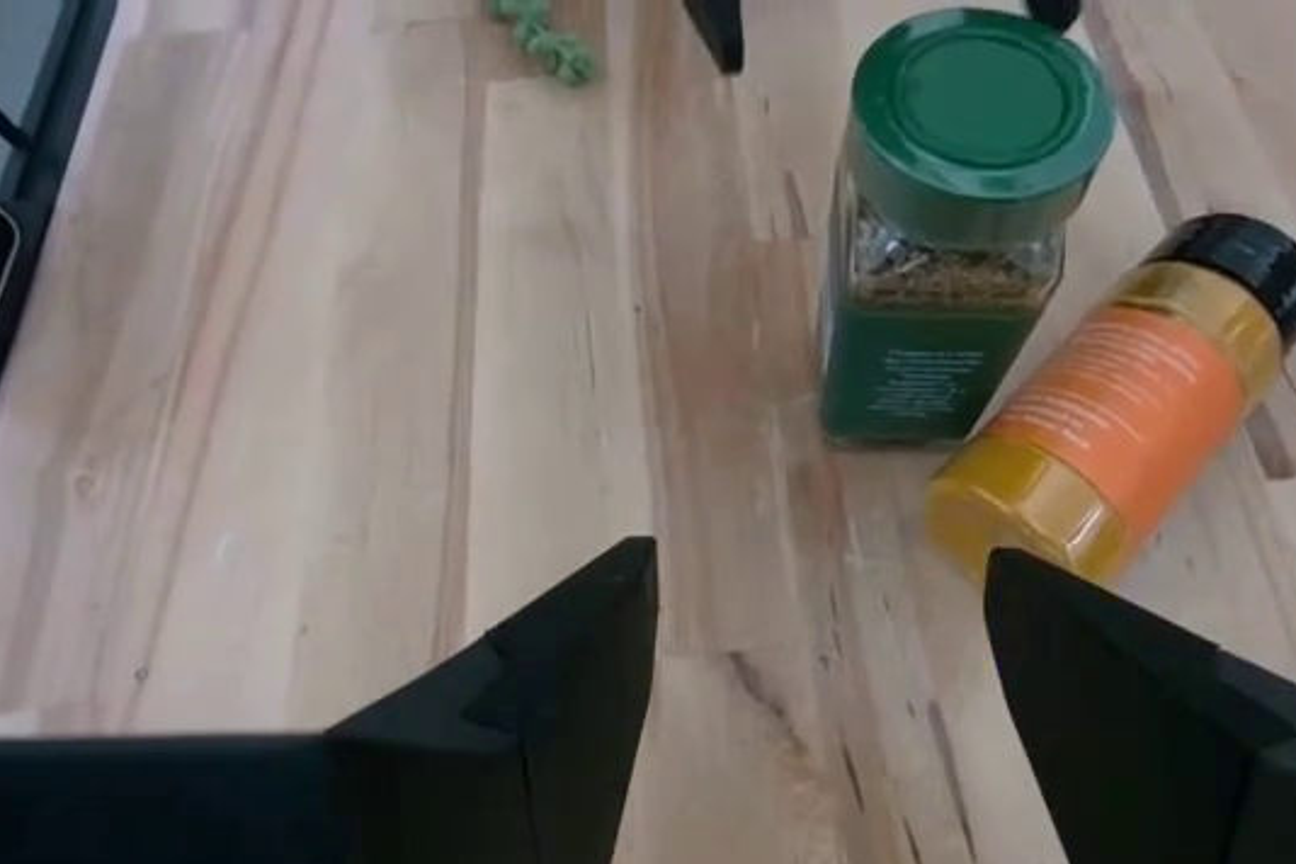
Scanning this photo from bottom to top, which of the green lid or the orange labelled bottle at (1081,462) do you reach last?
The green lid.
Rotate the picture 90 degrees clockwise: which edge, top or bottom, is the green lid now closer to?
Bottom.
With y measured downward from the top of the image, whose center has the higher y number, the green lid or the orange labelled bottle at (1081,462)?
The orange labelled bottle.
